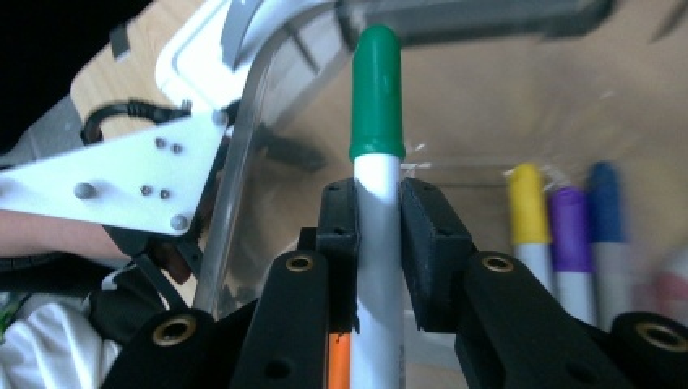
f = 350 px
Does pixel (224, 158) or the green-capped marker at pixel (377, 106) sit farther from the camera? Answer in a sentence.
Pixel (224, 158) sits farther back.
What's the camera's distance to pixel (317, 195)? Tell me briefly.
Estimated at 263 mm.
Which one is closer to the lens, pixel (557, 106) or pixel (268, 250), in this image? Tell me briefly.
Looks like pixel (557, 106).
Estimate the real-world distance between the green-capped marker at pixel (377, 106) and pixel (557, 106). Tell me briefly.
174 mm
